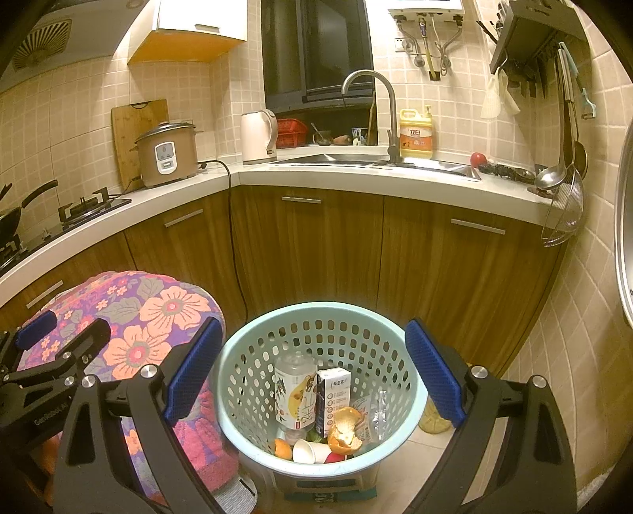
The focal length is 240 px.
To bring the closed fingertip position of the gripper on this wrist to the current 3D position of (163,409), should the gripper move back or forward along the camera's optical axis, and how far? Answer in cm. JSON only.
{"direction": "back", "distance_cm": 7.5}

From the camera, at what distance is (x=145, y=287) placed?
1.119 feet

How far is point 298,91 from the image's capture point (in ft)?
3.81

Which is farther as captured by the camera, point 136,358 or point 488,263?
point 488,263

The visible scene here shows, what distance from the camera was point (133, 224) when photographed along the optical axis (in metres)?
0.51

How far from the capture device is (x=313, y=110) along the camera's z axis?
117.4 centimetres

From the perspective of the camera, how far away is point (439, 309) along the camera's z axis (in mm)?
624

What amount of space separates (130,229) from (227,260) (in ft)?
1.28

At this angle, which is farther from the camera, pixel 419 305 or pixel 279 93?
pixel 279 93

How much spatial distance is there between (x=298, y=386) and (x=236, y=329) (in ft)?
2.30

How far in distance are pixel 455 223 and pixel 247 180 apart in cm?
65.1

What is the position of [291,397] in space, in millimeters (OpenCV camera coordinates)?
(-38, 217, 334)

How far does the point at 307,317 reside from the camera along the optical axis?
38.6cm

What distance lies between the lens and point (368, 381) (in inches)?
14.94

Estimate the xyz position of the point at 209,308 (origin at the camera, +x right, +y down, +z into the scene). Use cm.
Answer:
(-15.2, 7.2, 32.1)

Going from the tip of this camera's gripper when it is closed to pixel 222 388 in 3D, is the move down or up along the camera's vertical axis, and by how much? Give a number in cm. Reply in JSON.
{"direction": "down", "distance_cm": 12.2}

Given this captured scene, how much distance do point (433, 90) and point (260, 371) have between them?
46.00 inches

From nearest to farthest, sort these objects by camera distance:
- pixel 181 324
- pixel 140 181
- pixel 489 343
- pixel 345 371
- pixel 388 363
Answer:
pixel 181 324
pixel 388 363
pixel 345 371
pixel 489 343
pixel 140 181

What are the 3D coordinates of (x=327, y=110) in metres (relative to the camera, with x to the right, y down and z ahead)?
(0.061, -0.786, 1.132)

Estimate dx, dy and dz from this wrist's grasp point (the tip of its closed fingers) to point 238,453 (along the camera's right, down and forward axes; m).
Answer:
(-0.085, 0.175, 0.061)

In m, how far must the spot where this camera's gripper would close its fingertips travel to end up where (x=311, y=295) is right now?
0.76

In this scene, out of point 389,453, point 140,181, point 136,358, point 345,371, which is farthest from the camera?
point 140,181

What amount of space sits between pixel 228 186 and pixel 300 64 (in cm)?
91.9

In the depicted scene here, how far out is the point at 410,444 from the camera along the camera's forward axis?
0.64 m

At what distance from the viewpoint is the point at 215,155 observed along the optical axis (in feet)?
4.18

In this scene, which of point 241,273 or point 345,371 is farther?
point 241,273

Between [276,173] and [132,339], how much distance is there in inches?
23.76
